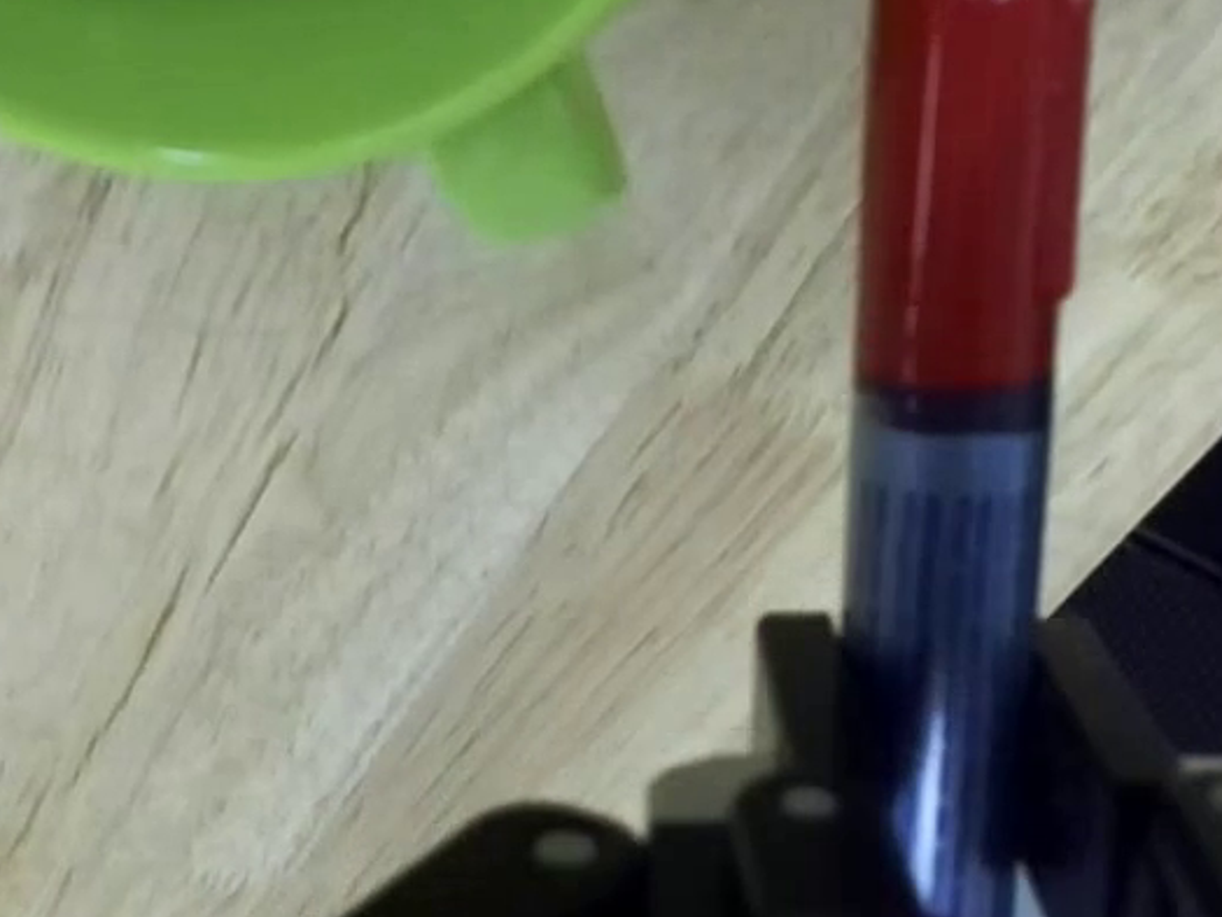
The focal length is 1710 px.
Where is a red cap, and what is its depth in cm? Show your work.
Position in the image: (985, 8)
Edge pixels: (865, 161), (1082, 175)
Size in pixels = √((1082 - 865)² + (175 - 161)²) = 217 px
True size ≈ 1.8 cm
Distance = focal length · true size / size in pixels = 1710 · 1.8 / 217 = 14.2 cm
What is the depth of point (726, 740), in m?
0.38
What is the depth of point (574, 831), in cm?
12.1
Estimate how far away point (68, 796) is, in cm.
34.9
